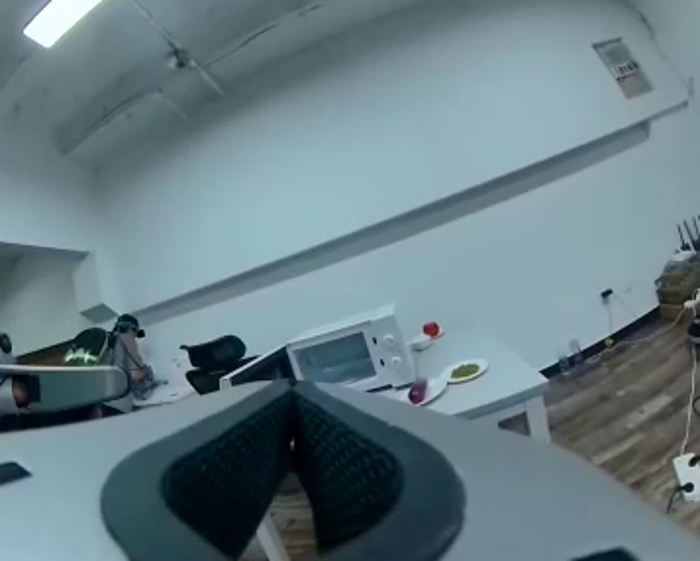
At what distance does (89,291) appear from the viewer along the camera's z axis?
2.144 meters

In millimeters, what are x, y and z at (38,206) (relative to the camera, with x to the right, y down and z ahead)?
(-2624, -542, 1633)

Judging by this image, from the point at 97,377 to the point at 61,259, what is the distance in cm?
347.6

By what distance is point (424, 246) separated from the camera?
6.821 feet

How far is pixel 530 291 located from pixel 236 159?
2.407m

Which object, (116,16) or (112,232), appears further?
(112,232)

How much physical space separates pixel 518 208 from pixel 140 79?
3.122 m

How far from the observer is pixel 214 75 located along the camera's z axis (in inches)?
75.88

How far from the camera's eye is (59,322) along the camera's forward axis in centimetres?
227.4

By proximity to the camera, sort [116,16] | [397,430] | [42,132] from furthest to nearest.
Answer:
[42,132], [116,16], [397,430]

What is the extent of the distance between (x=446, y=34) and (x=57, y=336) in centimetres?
473.0

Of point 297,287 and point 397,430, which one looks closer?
point 397,430

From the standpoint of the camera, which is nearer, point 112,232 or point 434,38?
point 434,38

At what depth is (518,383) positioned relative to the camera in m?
0.747

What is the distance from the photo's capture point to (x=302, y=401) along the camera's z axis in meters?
0.109

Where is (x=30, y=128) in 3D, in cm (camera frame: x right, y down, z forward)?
(-284.5, -129.3, 150.1)

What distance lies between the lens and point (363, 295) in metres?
2.149

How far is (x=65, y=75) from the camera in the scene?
4.329ft

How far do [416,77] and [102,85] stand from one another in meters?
2.593

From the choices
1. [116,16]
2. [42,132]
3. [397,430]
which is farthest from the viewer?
[42,132]

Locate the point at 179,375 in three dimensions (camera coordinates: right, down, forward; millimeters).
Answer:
(-1294, 782, 2053)

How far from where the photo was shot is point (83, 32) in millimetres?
1096

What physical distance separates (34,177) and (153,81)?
4.596ft
